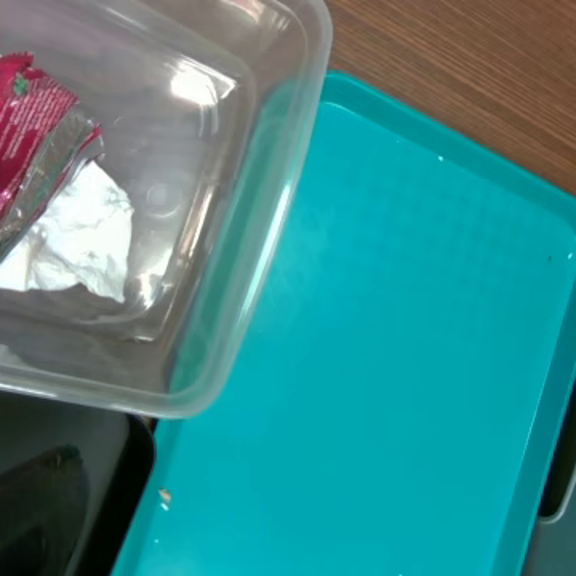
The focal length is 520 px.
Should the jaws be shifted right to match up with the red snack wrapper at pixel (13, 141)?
No.
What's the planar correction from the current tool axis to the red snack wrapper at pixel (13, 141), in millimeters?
133 mm left and 34 mm up.
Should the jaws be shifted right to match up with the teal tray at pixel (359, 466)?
Yes.
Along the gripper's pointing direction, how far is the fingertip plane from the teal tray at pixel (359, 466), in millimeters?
197 mm.
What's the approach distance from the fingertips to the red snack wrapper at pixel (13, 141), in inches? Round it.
6 in.
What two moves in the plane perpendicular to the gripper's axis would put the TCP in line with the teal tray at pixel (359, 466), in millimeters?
14 mm right and 195 mm down.
